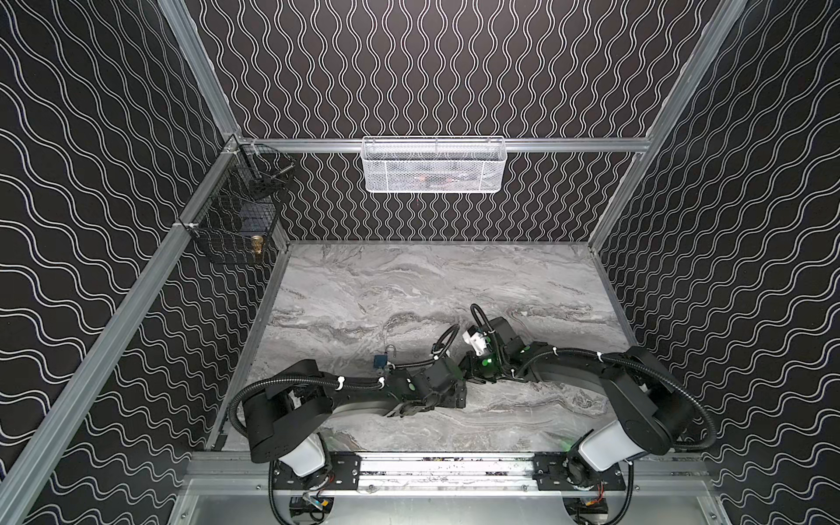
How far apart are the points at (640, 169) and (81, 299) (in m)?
1.339
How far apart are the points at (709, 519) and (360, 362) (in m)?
0.879
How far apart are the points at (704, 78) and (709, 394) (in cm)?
75.1
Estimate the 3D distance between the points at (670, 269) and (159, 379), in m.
1.246
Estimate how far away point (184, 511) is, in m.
0.714
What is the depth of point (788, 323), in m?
0.578
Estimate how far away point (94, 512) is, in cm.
54.2
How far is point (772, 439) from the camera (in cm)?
60.4
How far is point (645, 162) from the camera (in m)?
0.964
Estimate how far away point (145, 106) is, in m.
0.641
